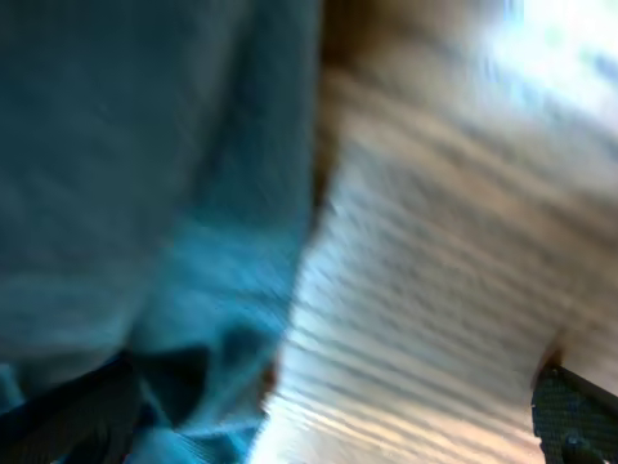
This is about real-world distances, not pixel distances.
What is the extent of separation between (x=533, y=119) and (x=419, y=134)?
0.057ft

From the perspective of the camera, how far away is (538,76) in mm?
58

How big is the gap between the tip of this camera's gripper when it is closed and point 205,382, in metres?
0.03

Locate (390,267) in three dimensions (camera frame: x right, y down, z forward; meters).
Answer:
(0.016, 0.007, 0.082)

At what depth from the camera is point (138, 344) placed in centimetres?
9.5

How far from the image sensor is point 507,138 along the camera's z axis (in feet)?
0.21

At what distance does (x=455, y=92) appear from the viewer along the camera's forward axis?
0.202 feet

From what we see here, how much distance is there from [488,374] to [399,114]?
65 millimetres

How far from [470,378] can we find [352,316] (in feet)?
0.11

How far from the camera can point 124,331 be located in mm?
93

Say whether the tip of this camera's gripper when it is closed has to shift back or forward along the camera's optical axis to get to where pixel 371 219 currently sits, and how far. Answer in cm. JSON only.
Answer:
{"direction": "back", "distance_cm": 1.8}

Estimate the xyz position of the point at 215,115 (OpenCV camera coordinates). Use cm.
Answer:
(-1.5, -1.8, 6.7)

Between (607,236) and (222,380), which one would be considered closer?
(607,236)

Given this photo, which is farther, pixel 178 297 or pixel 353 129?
pixel 178 297

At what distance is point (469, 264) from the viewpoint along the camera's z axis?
0.257ft

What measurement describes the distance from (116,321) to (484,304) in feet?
0.25

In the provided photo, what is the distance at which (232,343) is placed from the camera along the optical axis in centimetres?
9.4

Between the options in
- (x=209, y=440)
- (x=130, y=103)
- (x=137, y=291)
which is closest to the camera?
(x=130, y=103)

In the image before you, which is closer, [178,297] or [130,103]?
[130,103]

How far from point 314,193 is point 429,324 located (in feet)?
0.13

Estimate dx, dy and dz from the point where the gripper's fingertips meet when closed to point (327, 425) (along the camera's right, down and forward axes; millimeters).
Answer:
(-1, 21, 22)

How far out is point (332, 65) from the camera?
63 mm

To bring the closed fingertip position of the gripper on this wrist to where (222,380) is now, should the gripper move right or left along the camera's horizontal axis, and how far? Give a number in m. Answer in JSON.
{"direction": "left", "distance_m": 0.026}

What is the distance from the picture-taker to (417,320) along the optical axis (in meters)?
0.09

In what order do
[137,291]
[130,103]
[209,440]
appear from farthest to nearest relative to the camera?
[209,440] → [137,291] → [130,103]

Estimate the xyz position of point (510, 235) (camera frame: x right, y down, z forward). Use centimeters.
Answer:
(3.6, 0.1, 7.3)

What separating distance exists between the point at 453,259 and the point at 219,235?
0.04m
